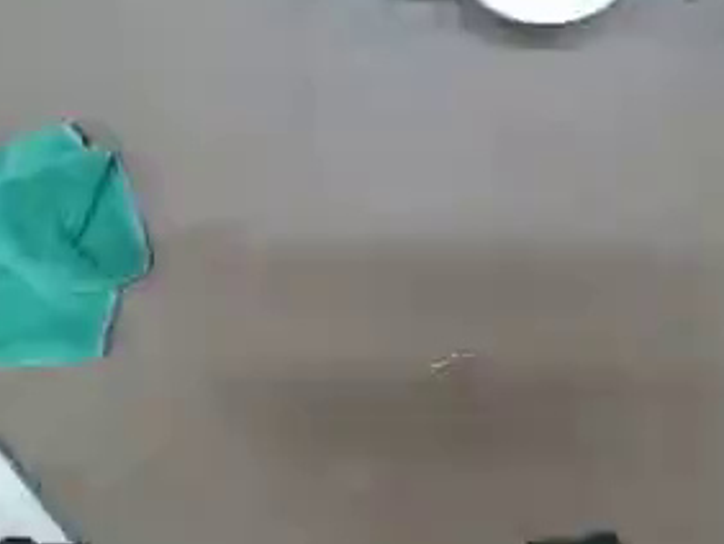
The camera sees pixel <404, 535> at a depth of 0.610 m.
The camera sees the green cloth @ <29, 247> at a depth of 0.550 m.
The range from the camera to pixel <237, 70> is 0.557 m.
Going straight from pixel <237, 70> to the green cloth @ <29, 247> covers 0.151 m.
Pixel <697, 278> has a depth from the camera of 0.567 m.
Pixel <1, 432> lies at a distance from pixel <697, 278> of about 0.425 m.
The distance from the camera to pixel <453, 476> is 0.600 m.
